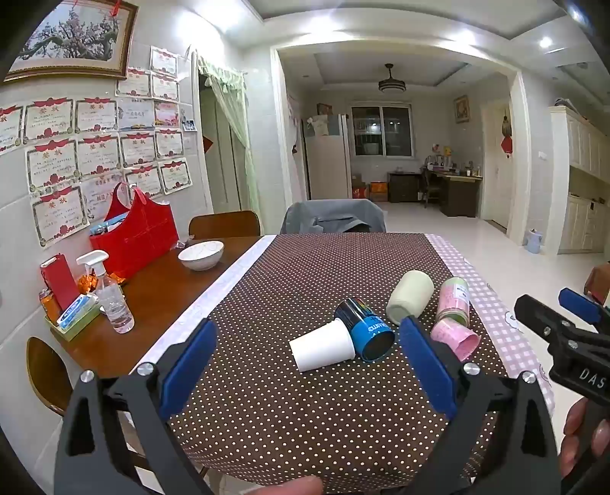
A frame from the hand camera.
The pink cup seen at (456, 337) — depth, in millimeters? 297 millimeters
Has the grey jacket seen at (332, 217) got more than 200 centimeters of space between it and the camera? no
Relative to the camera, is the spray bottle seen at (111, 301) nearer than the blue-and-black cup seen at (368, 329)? no
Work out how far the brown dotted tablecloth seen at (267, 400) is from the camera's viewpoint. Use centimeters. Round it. 30 centimeters
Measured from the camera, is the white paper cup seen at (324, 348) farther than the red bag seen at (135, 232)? no
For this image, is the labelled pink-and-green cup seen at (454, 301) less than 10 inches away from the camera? no
